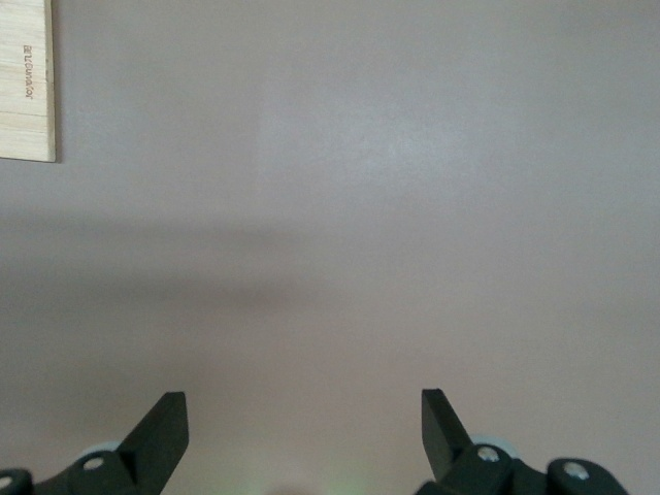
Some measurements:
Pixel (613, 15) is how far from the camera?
22.5 inches.
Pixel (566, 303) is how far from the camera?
25.7 inches.
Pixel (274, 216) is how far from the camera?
24.2 inches.
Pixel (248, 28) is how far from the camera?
22.2 inches.
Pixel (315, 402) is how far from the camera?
26.5 inches.
